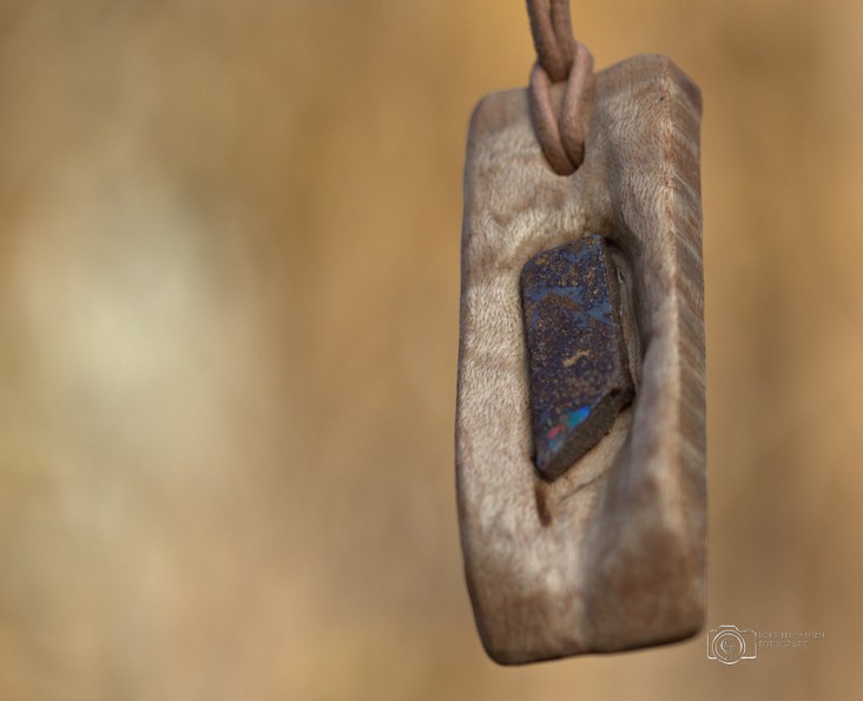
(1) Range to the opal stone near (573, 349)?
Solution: 0.15 m
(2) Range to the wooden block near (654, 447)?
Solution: 0.14 m
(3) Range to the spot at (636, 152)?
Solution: 0.15 m
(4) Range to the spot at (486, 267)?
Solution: 0.15 m
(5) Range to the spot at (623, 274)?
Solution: 0.15 m
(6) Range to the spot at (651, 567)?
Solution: 0.13 m
